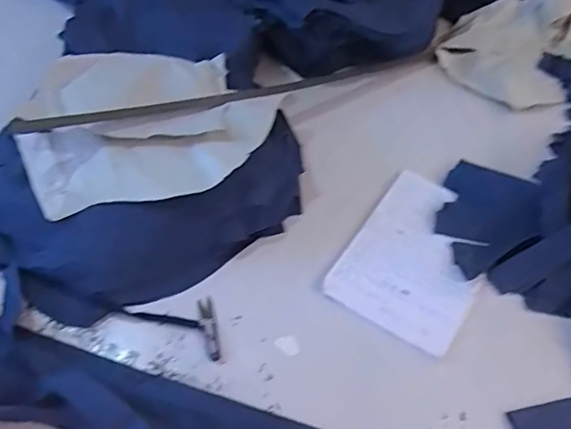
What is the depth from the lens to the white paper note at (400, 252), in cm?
84.4
